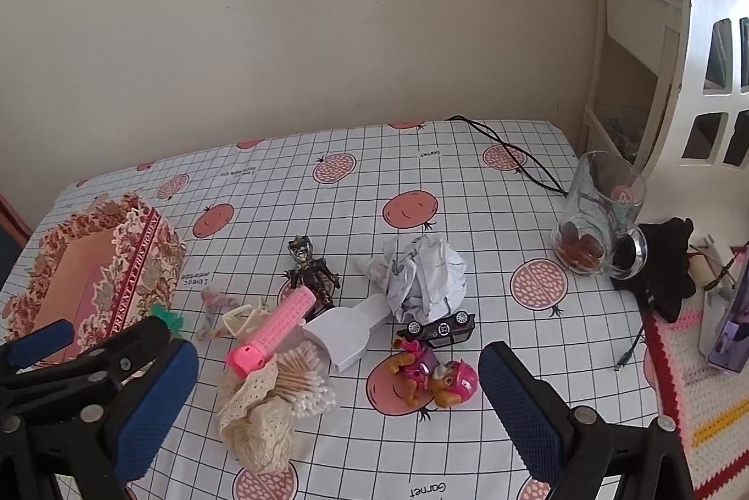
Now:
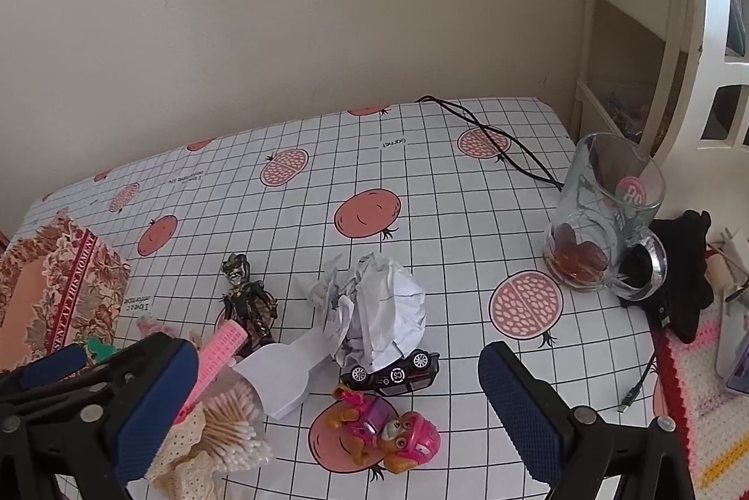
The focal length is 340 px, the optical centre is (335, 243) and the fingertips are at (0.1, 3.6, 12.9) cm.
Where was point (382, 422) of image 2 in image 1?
[433, 365]
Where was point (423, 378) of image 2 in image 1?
[463, 332]
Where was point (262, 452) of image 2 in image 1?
[328, 398]
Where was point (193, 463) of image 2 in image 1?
[271, 405]
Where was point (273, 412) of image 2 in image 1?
[339, 362]
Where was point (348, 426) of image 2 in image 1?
[404, 370]
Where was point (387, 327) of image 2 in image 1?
[442, 284]
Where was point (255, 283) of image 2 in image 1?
[319, 259]
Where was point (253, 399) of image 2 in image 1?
[318, 354]
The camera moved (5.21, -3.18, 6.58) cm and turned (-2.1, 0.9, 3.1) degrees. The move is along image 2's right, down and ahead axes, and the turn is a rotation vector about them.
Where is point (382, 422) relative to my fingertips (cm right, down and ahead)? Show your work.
Same point in image 1: (433, 365)
Lens distortion: too large to triangulate
Depth by eye ≈ 20.6 cm
Right of the camera ≈ 3.2 cm
Down from the camera ≈ 12.1 cm
From the fingertips = (right, down, depth) - fingertips = (3.2, 12.1, 20.6) - (0.1, 3.6, 12.9) = (3.1, 8.5, 7.7) cm
Would closing now pinch that exact spot? no
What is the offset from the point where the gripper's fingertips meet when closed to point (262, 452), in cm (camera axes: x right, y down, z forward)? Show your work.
Same point in image 1: (328, 398)
Lens distortion: too large to triangulate
Depth by eye ≈ 21.5 cm
Right of the camera ≈ -5.4 cm
Down from the camera ≈ 15.7 cm
From the fingertips = (right, down, depth) - fingertips = (-5.4, 15.7, 21.5) - (0.1, 3.6, 12.9) = (-5.5, 12.1, 8.6) cm
Would closing now pinch that exact spot? no
